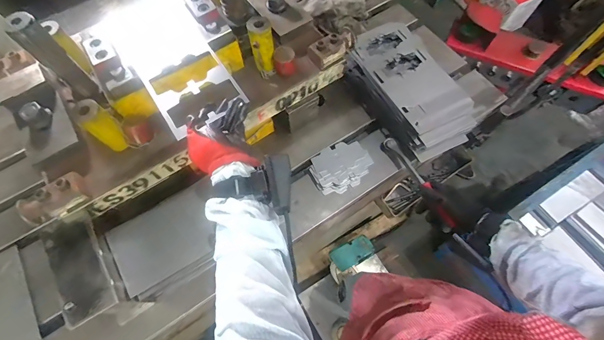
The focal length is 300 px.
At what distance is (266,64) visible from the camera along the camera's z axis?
0.56 metres

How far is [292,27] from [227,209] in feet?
1.46

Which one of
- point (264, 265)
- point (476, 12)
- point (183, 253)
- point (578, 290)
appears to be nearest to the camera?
point (264, 265)

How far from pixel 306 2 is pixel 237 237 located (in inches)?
27.98

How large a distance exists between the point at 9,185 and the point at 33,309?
1.028 ft

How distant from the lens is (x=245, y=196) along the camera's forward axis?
1.164ft

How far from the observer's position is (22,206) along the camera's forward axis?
0.45 meters

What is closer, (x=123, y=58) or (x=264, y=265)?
(x=264, y=265)

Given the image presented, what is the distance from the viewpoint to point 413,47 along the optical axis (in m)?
0.66

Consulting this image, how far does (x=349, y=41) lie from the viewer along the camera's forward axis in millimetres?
584

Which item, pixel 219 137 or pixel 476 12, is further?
pixel 476 12

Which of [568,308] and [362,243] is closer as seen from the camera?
[568,308]

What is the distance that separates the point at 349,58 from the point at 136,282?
0.62 metres

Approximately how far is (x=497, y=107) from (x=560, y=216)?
2.780 ft

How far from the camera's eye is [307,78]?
1.915ft

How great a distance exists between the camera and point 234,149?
38.3 centimetres

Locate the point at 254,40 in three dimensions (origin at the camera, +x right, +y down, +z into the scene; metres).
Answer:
(-0.081, -0.220, 0.514)

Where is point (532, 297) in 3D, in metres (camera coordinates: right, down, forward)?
(0.316, 0.175, 0.416)

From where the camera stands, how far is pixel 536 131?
167.4 centimetres

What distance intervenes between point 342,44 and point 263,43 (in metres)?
0.15

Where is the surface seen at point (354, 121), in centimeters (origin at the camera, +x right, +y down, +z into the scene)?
(12.0, -11.2, 69.7)

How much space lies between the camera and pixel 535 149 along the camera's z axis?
173.7cm

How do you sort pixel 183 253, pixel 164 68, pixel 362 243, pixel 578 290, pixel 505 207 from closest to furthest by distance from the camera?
pixel 578 290
pixel 164 68
pixel 183 253
pixel 362 243
pixel 505 207
